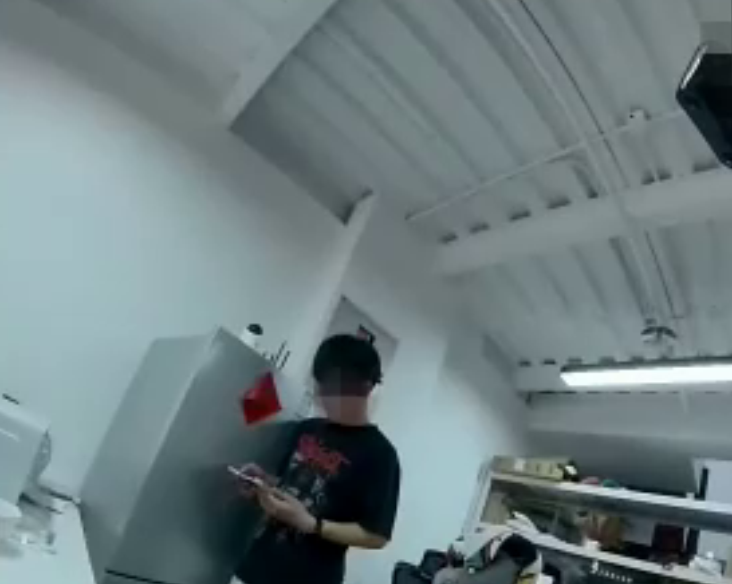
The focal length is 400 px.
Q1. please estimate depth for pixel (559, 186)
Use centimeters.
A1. Its depth is about 218.1cm.

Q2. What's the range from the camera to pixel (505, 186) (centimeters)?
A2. Roughly 231.7cm from the viewpoint.

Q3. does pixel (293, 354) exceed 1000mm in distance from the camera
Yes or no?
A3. yes

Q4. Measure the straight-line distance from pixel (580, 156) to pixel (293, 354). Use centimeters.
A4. approx 174.4cm

